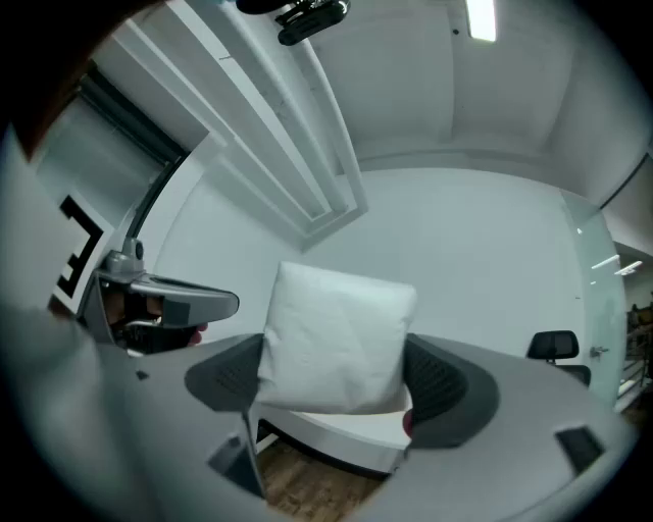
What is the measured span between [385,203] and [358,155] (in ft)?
3.711

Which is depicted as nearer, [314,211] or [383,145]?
[314,211]

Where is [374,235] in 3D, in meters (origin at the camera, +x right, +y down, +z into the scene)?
(0.354, -0.187, 1.158)

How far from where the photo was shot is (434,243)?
95.3cm

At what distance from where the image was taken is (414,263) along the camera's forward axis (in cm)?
96.0

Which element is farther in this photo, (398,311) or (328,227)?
(328,227)

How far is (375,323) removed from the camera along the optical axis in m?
0.075

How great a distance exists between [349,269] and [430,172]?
1.183 meters

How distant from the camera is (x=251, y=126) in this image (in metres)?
0.718

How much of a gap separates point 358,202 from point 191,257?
1179 millimetres

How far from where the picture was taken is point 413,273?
3.076ft

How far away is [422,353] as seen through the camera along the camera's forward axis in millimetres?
61

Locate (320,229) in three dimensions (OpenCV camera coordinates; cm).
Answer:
(-7.7, -26.8, 139.3)

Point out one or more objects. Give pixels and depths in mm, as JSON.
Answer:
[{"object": "pack", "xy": [336, 335], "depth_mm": 70}]

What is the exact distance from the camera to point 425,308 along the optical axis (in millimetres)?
830

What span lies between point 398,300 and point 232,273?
3.059 ft

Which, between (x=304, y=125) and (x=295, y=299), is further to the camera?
(x=304, y=125)

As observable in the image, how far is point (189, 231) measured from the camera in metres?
0.583
